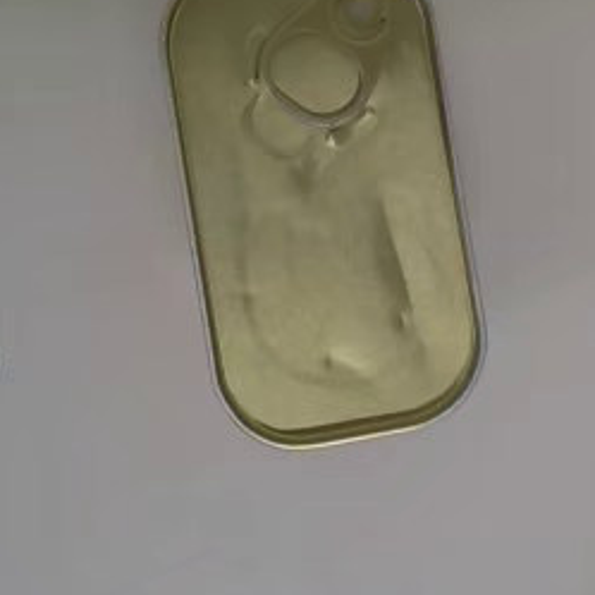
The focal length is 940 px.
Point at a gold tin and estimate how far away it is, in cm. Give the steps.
Pixel: (299, 56)
Edge pixels: (191, 216), (453, 174)
Size in pixels = sqrt((453 - 191)**2 + (216 - 174)**2) = 265 px
Actual size ~ 5.4 cm
Distance from the camera = focal length * actual size / size in pixels = 940 * 5.4 / 265 = 19.2 cm
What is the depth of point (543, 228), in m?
0.246
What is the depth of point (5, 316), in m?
0.228
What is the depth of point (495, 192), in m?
0.245
